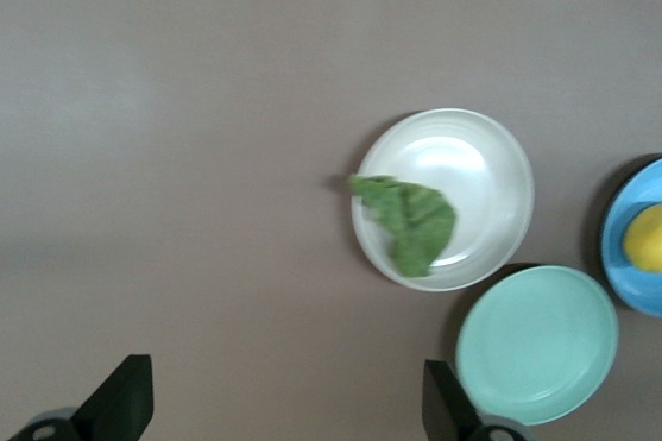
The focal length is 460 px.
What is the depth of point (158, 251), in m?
0.485
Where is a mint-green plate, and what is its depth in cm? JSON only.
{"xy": [536, 347], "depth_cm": 55.1}
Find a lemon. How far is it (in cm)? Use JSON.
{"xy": [659, 240], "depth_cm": 50.7}
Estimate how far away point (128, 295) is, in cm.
48.8
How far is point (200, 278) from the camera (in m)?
0.496
